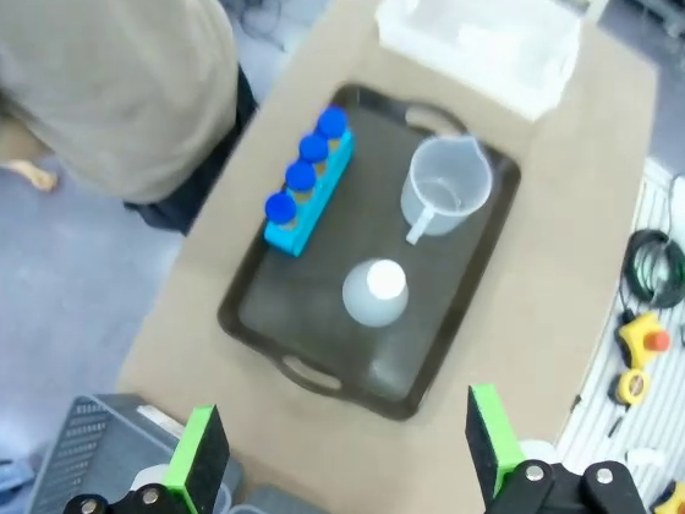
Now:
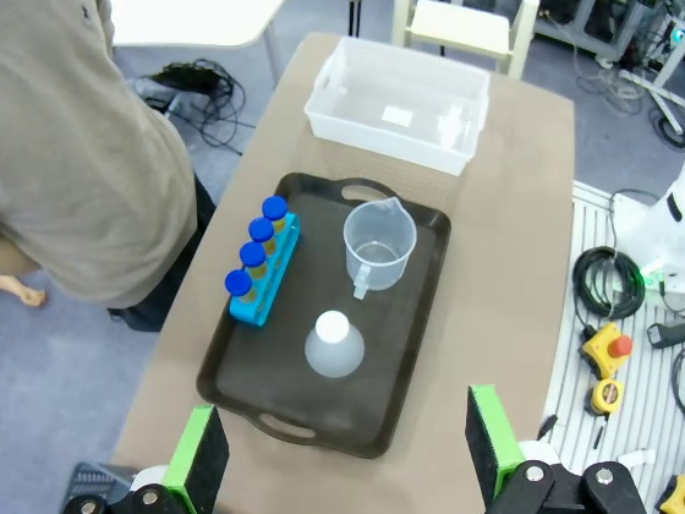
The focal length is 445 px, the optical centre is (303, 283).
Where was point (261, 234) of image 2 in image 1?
[312, 153]
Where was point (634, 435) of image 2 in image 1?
[647, 432]
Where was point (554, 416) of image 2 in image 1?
[579, 396]
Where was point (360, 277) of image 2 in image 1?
[420, 222]
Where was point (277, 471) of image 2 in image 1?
[294, 418]
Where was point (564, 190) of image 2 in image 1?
[636, 163]
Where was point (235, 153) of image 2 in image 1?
[275, 47]
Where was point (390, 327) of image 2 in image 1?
[439, 278]
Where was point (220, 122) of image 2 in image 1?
[262, 12]
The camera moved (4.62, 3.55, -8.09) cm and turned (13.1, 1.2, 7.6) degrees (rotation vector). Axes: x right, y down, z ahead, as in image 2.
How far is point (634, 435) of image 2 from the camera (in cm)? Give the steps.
Match in image 1: (647, 432)
Lens distortion: too large to triangulate
Estimated depth ~ 65.9 cm
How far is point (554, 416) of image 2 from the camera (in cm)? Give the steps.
Match in image 1: (579, 396)
Lens distortion: too large to triangulate
Estimated depth ~ 68.5 cm
